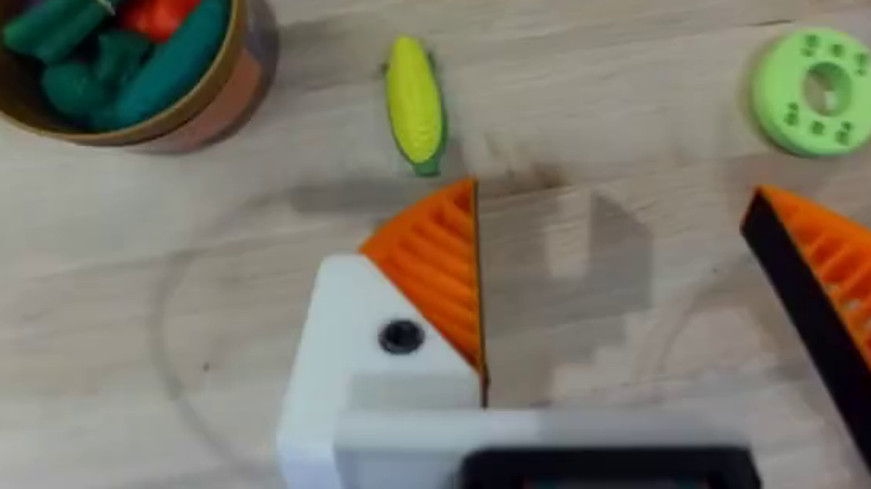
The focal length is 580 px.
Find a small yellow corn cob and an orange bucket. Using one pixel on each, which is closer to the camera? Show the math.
Small yellow corn cob: pixel (414, 99), depth ≈ 37.2 cm
Orange bucket: pixel (194, 107), depth ≈ 31.0 cm
Depths: 31.0 < 37.2
Closer: orange bucket
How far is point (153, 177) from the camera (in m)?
0.382
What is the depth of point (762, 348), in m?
0.402
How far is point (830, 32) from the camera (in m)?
0.413
